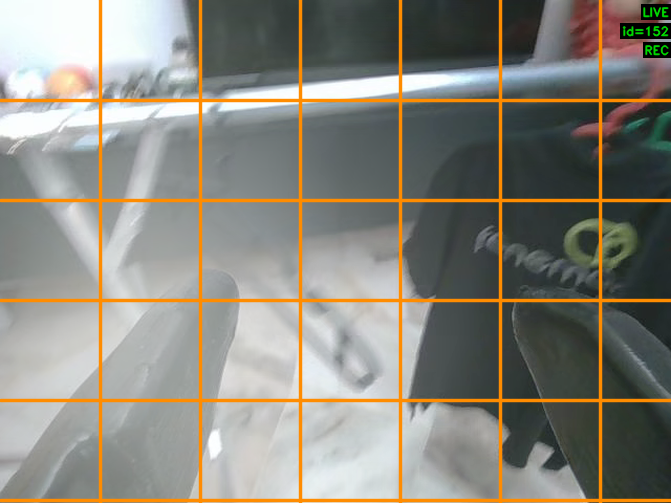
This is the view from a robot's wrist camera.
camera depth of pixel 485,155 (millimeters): 543
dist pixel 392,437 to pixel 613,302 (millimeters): 627
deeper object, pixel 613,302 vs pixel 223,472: pixel 223,472
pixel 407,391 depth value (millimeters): 1074
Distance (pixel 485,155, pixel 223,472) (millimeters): 841
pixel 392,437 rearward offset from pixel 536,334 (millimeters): 888
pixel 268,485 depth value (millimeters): 911
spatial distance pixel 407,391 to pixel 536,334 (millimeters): 1044
